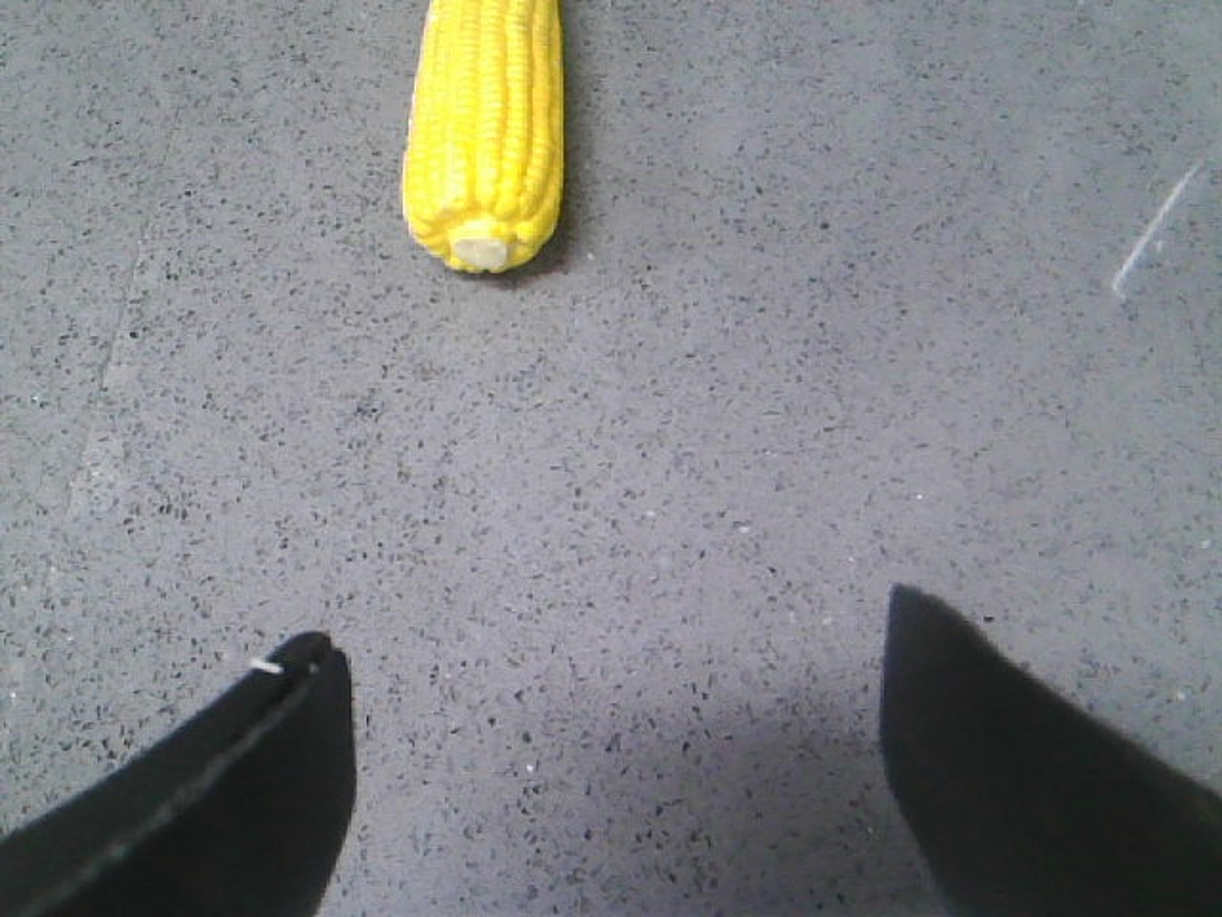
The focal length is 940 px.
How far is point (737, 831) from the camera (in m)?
0.239
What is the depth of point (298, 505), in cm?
28.1
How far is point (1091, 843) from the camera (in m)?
0.072
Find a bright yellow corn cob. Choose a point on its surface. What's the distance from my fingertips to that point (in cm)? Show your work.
Where the fingertips would meet: at (629, 694), depth ≈ 11.7 cm
Bright yellow corn cob: at (485, 134), depth ≈ 29.4 cm
Forward = object depth - fingertip depth = 29.4 - 11.7 = 17.7 cm
Right of the fingertips ≈ -4.0 cm
Down from the fingertips ≈ -12.6 cm
Straight-line distance = √(forward² + right² + down²) = √(17.7² + (-4.0)² + (-12.6)²) = 22.1 cm
